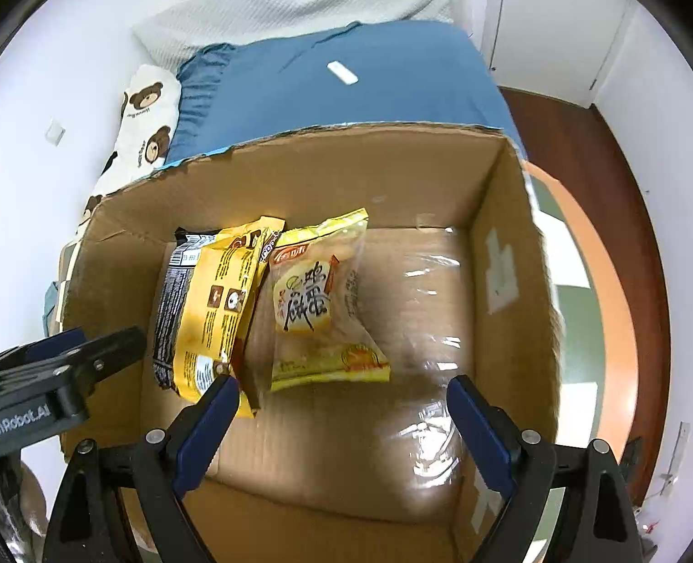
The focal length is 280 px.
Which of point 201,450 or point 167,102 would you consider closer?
point 201,450

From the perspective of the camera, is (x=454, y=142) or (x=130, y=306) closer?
(x=454, y=142)

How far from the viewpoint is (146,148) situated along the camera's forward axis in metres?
0.709

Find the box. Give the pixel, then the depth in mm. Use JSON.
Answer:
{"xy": [367, 150], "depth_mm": 110}

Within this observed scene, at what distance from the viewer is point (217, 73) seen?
0.797 m

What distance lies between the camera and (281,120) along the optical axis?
2.225 feet

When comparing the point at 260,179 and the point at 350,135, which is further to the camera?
the point at 260,179

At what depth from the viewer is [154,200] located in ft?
0.470

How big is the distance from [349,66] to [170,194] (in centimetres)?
84.5

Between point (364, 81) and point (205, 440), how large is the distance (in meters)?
0.875

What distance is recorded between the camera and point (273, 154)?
0.372 ft

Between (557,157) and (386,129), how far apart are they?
56.02 inches

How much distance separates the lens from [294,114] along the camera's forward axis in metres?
0.675

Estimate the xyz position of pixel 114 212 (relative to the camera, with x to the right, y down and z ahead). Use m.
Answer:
(-0.170, -0.054, 0.150)

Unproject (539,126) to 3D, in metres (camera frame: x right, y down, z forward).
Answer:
(0.977, -0.799, 1.015)

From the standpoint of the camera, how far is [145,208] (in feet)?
0.499

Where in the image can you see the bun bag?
(317, 310)

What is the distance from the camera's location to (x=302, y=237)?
0.547 ft

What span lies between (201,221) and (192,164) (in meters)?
0.065
